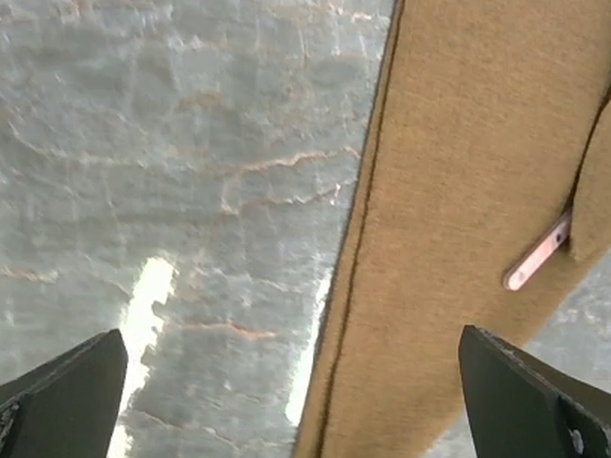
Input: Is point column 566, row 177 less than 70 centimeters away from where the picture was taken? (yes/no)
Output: yes
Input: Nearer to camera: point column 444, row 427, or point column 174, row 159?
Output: point column 174, row 159
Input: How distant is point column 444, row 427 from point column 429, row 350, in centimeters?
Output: 5.3 centimeters
